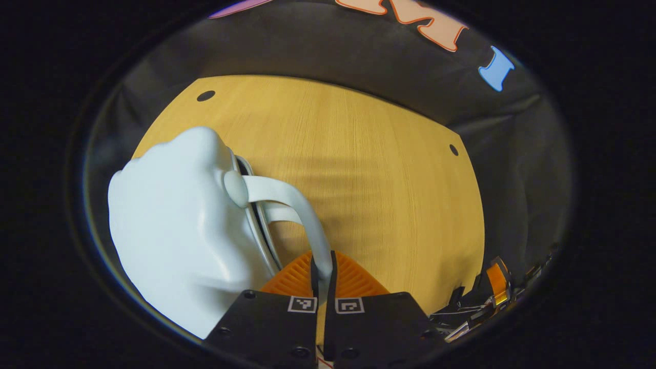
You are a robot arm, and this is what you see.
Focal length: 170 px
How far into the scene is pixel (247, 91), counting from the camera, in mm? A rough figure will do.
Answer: 327 millimeters
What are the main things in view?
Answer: A pale bulky object with handles, a gripper, a wooden table and colourful letters
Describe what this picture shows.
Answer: A gripper with orange ribbed fingers is at the handle of a bulky pale blue-white object over a wooden table, with dark fabric and colourful letters behind.
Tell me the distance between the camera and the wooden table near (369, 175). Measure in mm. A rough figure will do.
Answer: 323 millimeters
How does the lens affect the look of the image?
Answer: Fisheye distortion with dark, rounded edges
